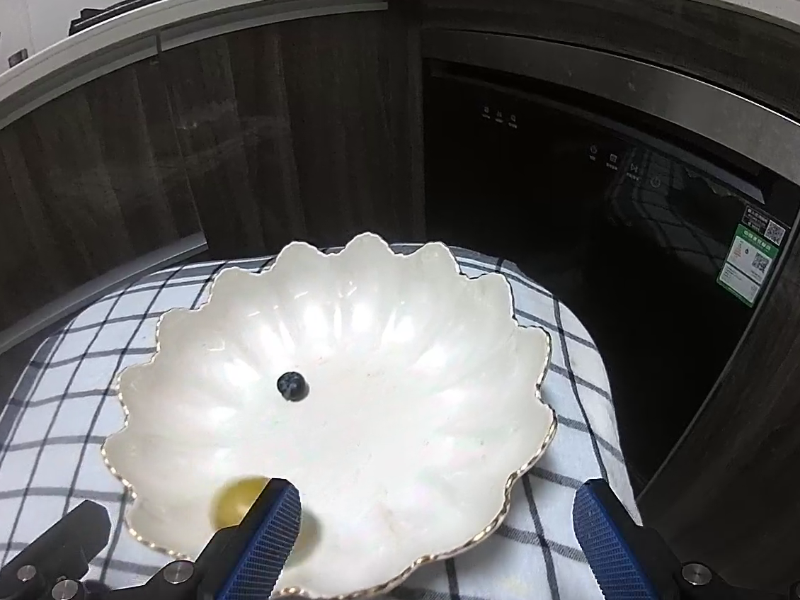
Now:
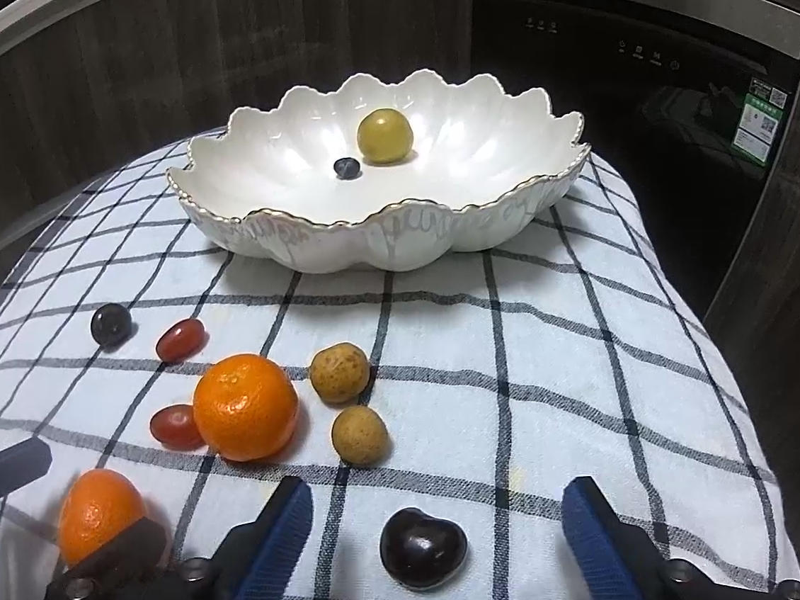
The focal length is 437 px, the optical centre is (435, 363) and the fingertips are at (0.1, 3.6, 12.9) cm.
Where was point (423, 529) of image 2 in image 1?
out of view
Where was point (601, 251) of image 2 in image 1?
[566, 502]
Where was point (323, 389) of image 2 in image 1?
out of view
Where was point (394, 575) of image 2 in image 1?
out of view
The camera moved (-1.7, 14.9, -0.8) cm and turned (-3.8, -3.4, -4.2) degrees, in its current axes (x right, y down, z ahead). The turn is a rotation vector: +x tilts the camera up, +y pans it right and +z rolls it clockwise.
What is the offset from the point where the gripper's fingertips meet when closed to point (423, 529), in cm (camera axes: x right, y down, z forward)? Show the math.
Match in image 1: out of view, so can't triangulate
Estimated depth ≈ 13.4 cm
Right of the camera ≈ -0.4 cm
Down from the camera ≈ 5.3 cm
Offset = (right, down, depth) - fingertips = (-0.4, 5.3, 13.4) - (0.1, 3.6, 12.9) = (-0.5, 1.7, 0.5) cm
Would closing now pinch that exact spot? maybe
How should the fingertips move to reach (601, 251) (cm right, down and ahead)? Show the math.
Match in image 1: (566, 502)
Lens distortion: too large to triangulate
Estimated depth ≈ 26.3 cm
Right of the camera ≈ 10.8 cm
Down from the camera ≈ -7.3 cm
Offset = (right, down, depth) - fingertips = (10.8, -7.3, 26.3) - (0.1, 3.6, 12.9) = (10.7, -10.9, 13.4) cm
Would closing now pinch that exact spot? no
